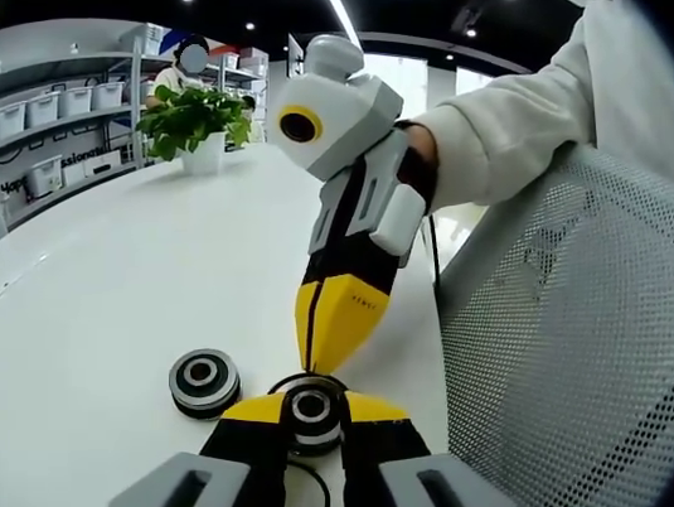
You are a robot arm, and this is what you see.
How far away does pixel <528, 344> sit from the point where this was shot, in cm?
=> 14.3 cm
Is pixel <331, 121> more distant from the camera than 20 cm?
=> no
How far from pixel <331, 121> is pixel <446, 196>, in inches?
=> 4.4 in
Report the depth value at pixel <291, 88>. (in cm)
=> 13.2 cm
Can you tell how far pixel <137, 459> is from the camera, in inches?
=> 3.1 in
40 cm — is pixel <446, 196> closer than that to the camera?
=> yes
